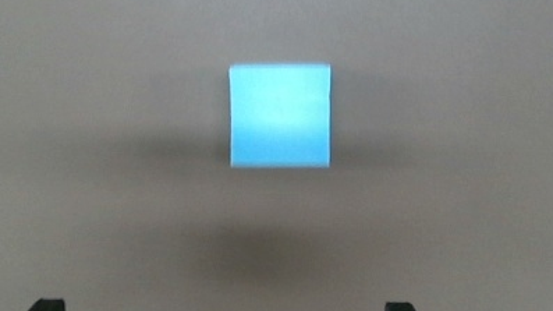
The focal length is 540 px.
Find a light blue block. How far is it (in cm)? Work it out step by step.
Pixel: (279, 101)
Edges: (279, 64), (279, 166)
Size in the image = 166 - 64 = 102 px
Actual size: about 6.4 cm
Depth = focal length * actual size / size in the image = 540 * 6.4 / 102 = 33.9 cm
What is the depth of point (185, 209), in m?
0.393
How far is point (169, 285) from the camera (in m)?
0.400
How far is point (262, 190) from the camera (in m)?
0.390
